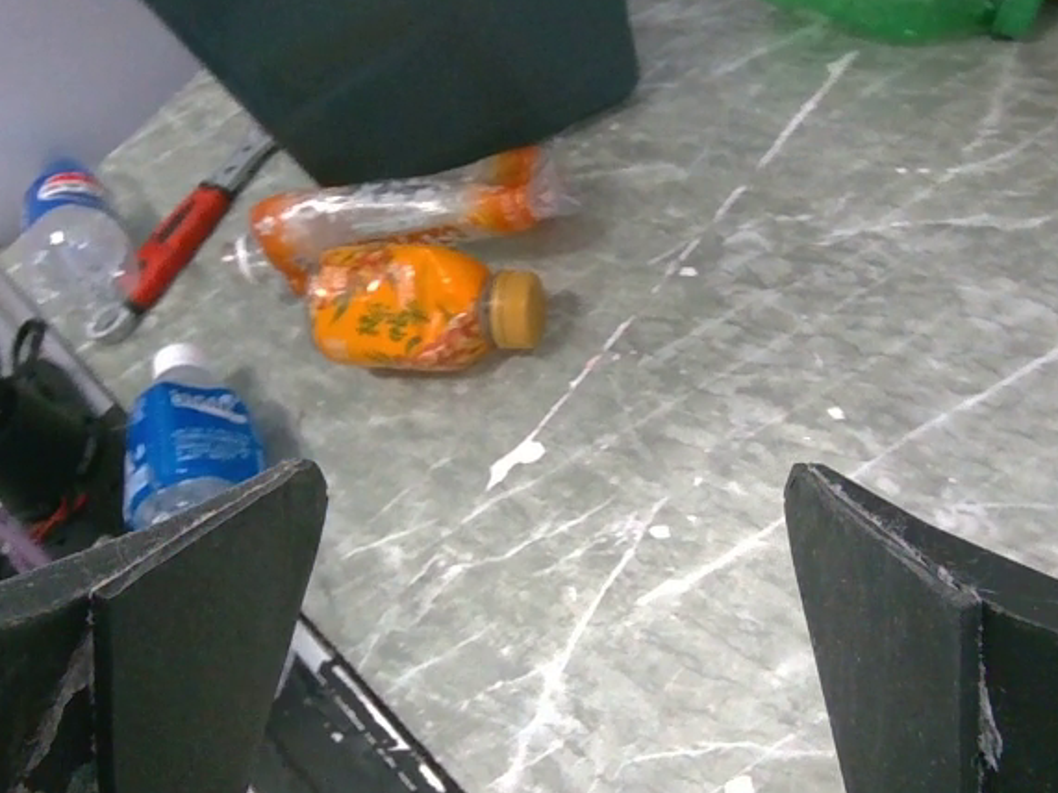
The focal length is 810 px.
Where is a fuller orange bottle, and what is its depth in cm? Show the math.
Position in the image: (406, 304)
Endpoints: (310, 307), (545, 307)
Size in the image = 545 - 310 = 235 px
Real size ≈ 11.9 cm
Distance = focal length · real size / size in the image = 810 · 11.9 / 235 = 41.0 cm
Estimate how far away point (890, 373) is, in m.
0.361
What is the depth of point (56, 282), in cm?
48.0
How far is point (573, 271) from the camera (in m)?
0.447
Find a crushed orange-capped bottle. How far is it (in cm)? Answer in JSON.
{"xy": [397, 208], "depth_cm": 42.6}
